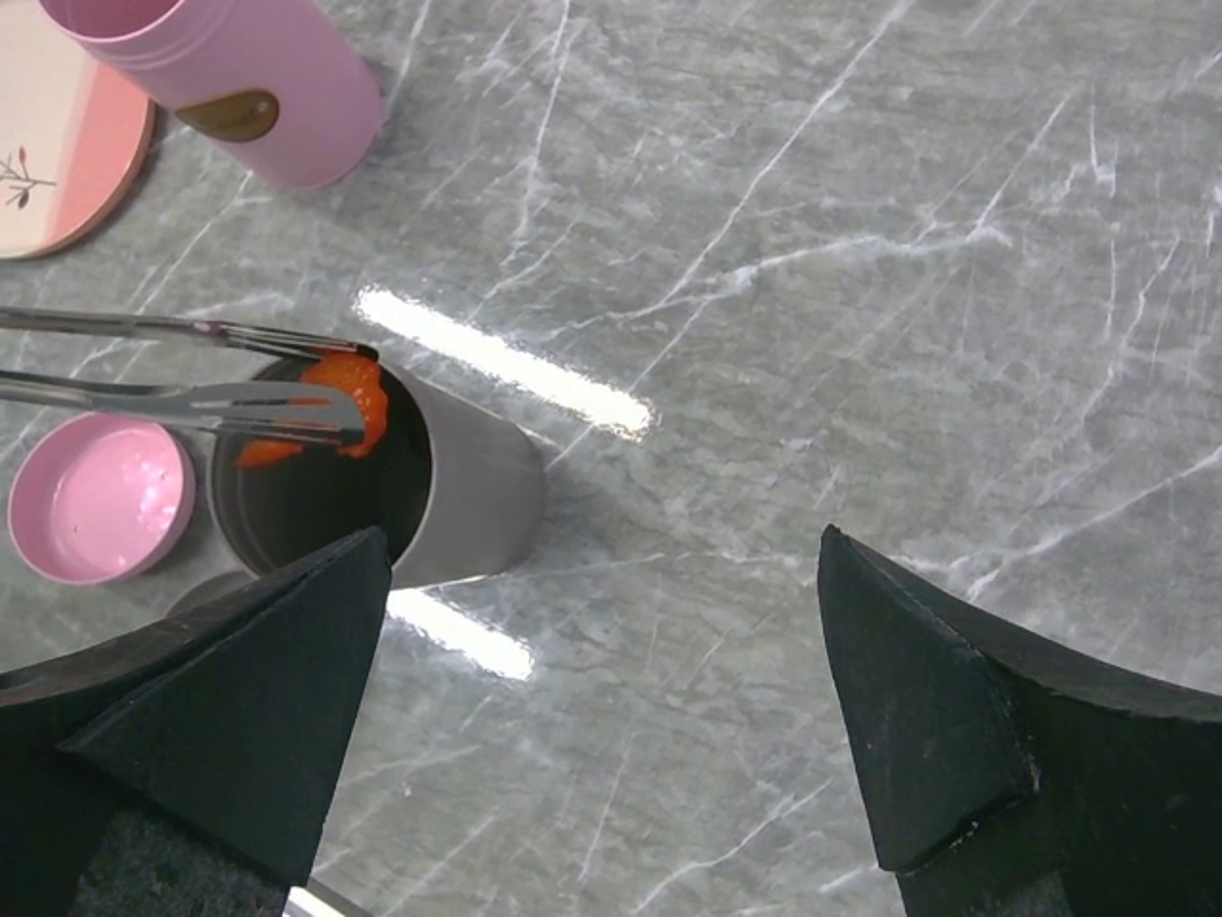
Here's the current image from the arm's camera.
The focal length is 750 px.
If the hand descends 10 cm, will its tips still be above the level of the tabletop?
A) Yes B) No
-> A) Yes
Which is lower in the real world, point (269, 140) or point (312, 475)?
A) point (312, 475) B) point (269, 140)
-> B) point (269, 140)
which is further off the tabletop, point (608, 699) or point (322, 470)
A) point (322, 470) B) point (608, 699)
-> A) point (322, 470)
